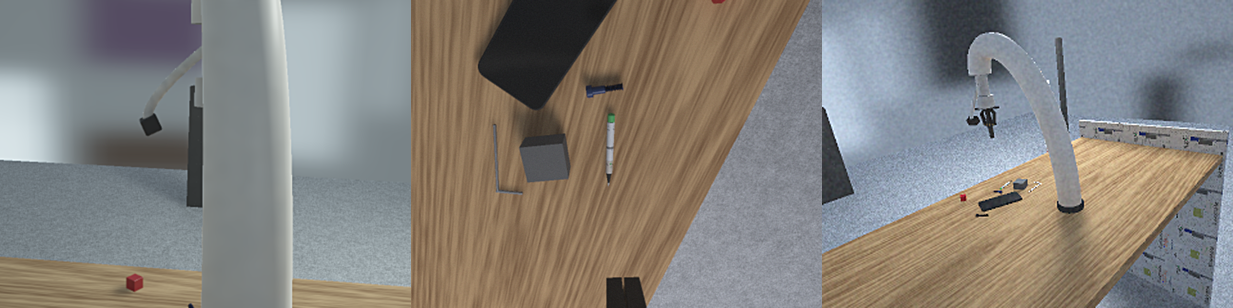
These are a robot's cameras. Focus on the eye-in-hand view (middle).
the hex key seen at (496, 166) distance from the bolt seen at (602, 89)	149 mm
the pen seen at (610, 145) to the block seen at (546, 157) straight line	69 mm
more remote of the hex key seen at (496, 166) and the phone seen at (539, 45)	The hex key
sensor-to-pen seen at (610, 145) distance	314 mm
